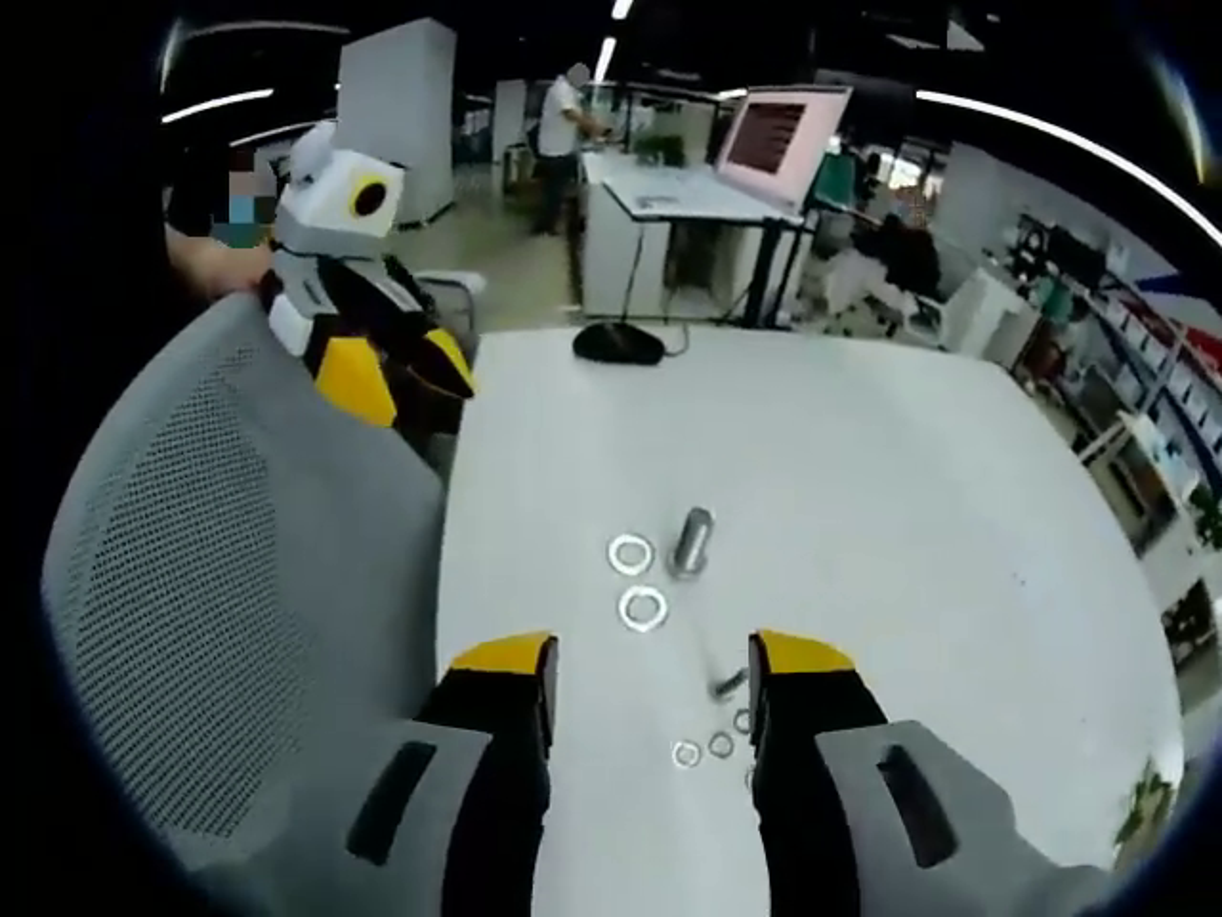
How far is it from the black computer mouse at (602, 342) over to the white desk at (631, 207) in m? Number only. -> 0.201
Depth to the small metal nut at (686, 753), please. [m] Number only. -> 0.204
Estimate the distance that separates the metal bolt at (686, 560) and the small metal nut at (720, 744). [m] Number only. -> 0.132
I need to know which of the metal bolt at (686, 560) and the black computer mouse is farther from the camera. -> black computer mouse
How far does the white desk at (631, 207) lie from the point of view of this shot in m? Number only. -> 0.468
